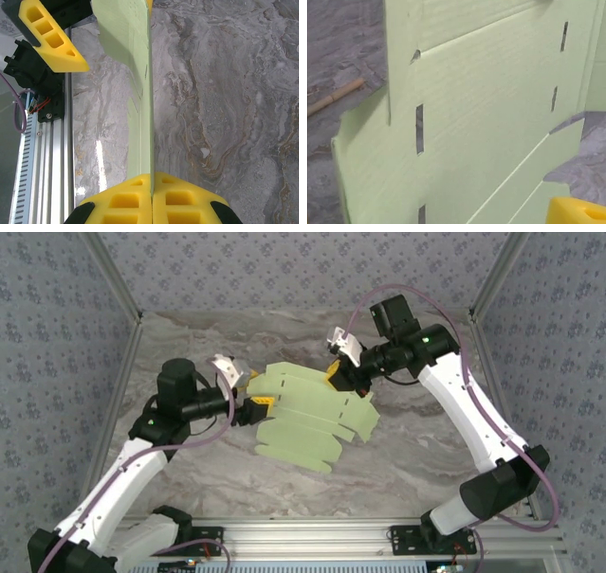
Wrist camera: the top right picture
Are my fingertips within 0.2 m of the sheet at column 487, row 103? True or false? True
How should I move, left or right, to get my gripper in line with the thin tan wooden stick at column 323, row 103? Going by the photo, left.
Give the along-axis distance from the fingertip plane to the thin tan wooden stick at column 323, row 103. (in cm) Around 37.1 cm forward.
